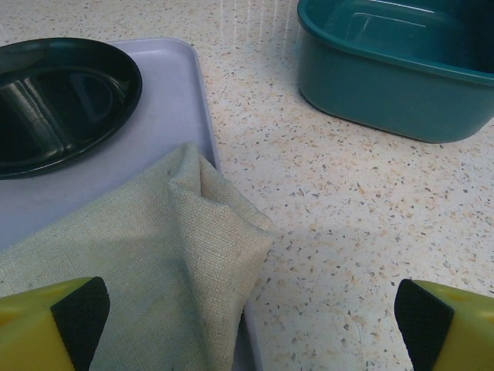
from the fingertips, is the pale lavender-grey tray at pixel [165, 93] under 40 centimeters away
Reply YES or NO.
YES
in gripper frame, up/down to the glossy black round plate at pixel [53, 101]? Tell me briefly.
Offset is 2.7 centimeters up.
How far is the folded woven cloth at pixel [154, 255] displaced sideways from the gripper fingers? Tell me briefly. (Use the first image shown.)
Best guess: 4.5 centimeters to the left.
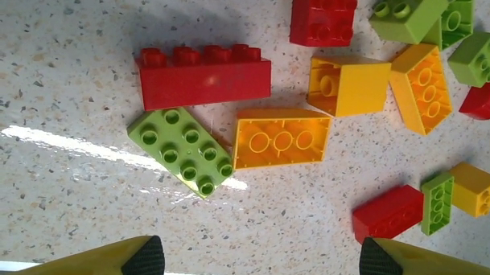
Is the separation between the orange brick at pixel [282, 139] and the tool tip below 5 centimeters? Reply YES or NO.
NO
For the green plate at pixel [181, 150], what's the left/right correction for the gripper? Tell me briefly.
My estimate is 4.6 centimeters to the left.
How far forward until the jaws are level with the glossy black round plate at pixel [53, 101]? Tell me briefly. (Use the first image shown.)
I'd say 15.7 centimeters.
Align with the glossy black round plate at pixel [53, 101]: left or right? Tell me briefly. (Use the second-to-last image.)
Hmm, left.
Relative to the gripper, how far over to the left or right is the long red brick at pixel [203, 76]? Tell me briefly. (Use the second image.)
Probably 2.8 centimeters to the left.
